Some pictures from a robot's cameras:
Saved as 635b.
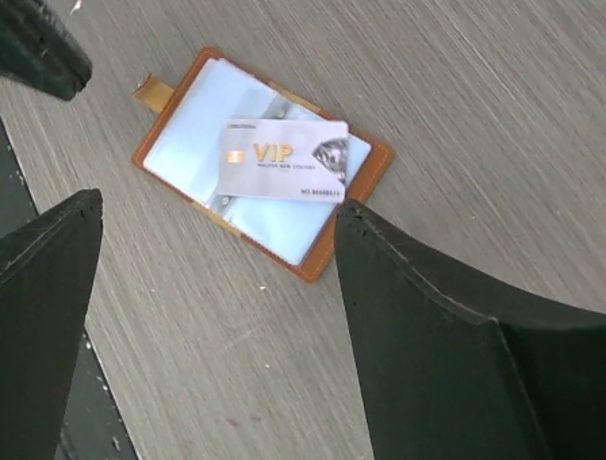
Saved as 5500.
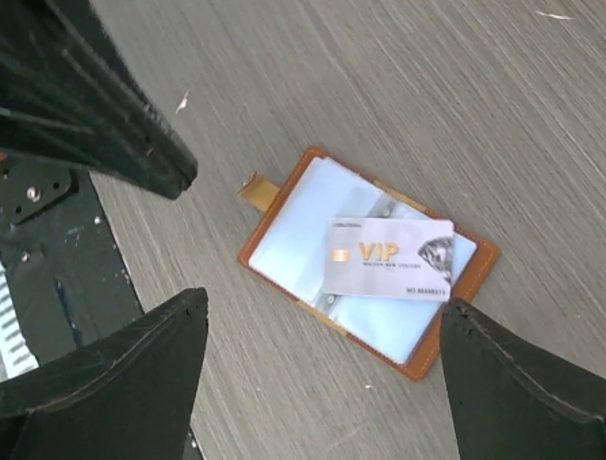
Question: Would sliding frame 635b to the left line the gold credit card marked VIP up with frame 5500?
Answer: no

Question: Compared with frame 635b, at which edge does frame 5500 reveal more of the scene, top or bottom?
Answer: top

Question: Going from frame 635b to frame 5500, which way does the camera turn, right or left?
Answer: left

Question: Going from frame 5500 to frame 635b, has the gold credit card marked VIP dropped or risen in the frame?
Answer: risen

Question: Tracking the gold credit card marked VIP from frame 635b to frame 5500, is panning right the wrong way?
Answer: no

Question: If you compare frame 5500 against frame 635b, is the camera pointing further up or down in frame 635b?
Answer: down

